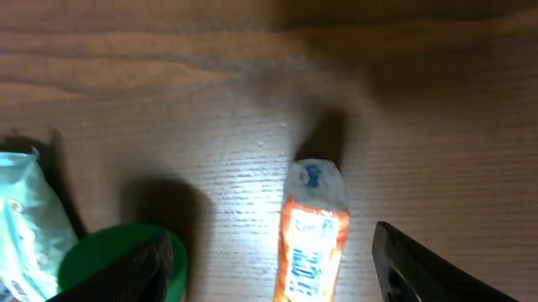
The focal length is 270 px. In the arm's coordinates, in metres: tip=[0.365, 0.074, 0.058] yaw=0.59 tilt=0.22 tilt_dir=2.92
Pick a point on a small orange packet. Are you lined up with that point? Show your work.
Small orange packet: at (314, 214)
Spot straight below the gripper: (274, 216)
Offset right in the picture: about 0.017 m
Offset up in the picture: about 0.007 m
Picture right, in the arm's axes = (cos(yaw), sin(yaw)) = (cos(0.59), sin(0.59)) = (0.831, 0.556)
Picture up, in the arm's axes = (-sin(yaw), cos(yaw)) = (-0.556, 0.831)
Move = offset right * picture right + offset up * picture up = 0.017 * (0.831, 0.556) + 0.007 * (-0.556, 0.831) = (0.010, 0.015) m
Goal = tip + move = (0.365, 0.074) + (0.010, 0.015) = (0.375, 0.089) m
Length of the move = sqrt(0.010^2 + 0.015^2) = 0.018 m
Lined up (within 0.02 m)? 0.018 < 0.02, so yes
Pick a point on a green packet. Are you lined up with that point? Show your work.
Green packet: at (38, 237)
Spot straight below the gripper: (274, 216)
Offset right in the picture: about -0.151 m
Offset up in the picture: about -0.041 m
Picture right, in the arm's axes = (cos(yaw), sin(yaw)) = (cos(0.59), sin(0.59)) = (0.831, 0.556)
Picture up, in the arm's axes = (-sin(yaw), cos(yaw)) = (-0.556, 0.831)
Move = offset right * picture right + offset up * picture up = -0.151 * (0.831, 0.556) + (-0.041) * (-0.556, 0.831) = (-0.103, -0.118) m
Goal = tip + move = (0.365, 0.074) + (-0.103, -0.118) = (0.262, -0.044) m
Length of the move = sqrt((-0.103)^2 + (-0.118)^2) = 0.157 m
Lined up (within 0.02 m)? 0.157 >= 0.02, so no
